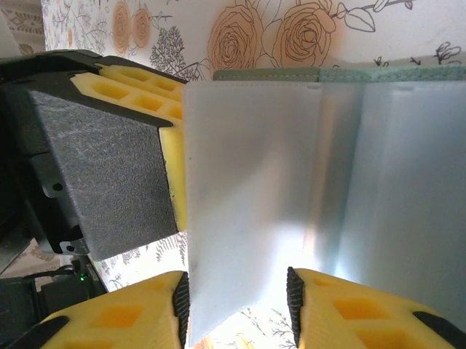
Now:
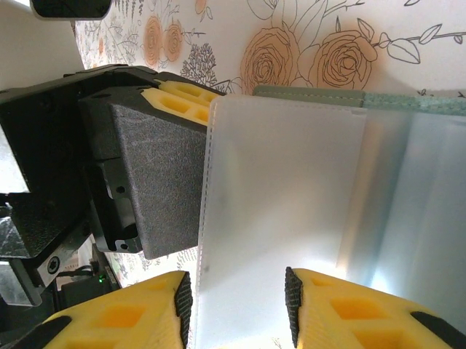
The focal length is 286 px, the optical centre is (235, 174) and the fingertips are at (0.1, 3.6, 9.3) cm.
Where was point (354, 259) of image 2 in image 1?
[320, 244]
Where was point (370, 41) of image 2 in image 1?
[329, 12]
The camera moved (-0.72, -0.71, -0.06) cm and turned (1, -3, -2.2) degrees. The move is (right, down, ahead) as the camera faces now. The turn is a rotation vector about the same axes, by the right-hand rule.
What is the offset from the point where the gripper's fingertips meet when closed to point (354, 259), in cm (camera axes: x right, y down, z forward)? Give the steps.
Same point in image 1: (320, 244)
Lens distortion: small
With the camera's turn undone = (320, 244) rotated by (-1, 3, 2.2) degrees = (334, 254)
Shift in x = 334 - 354 = -20 px
Pixels from centre = 334 - 235 = 99 px
Depth = (focal length * move right - pixels from centre * move ahead) / shift = (286 * (-0.72) - 99 * (-0.06)) / (-20) = (-205.92 - (-5.94)) / (-20) = -199.98 / (-20) = 10.0 cm
Right of the camera = (x - centre x) * depth / focal length = (354 - 235) * 10.0 / 286 = 4.2 cm
Down from the camera = (y - centre y) * depth / focal length = (259 - 174) * 10.0 / 286 = 3.0 cm
From the fingertips = (right, down, depth) - fingertips = (4.2, 3.0, 10.0) - (0.1, 3.6, 9.3) = (4.1, -0.6, 0.7) cm
Would closing now pinch that exact spot? maybe
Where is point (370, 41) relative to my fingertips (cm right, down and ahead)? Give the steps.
Same point in image 1: (329, 12)
Lens distortion: small
With the camera's turn undone = (329, 12) rotated by (-1, 3, 2.2) degrees = (351, 20)
Shift in y = 20 - 41 = -21 px
Pixels from centre = 20 - 174 = -154 px
Depth = (focal length * move down - pixels from centre * move ahead) / shift = (286 * (-0.71) - (-154) * (-0.06)) / (-21) = (-203.06 - 9.24) / (-21) = -212.3 / (-21) = 10.1 cm
Right of the camera ≈ 4.9 cm
Down from the camera ≈ -4.8 cm
From the fingertips = (right, down, depth) - fingertips = (4.9, -4.8, 10.1) - (0.1, 3.6, 9.3) = (4.8, -8.4, 0.8) cm
Would closing now pinch that exact spot? no
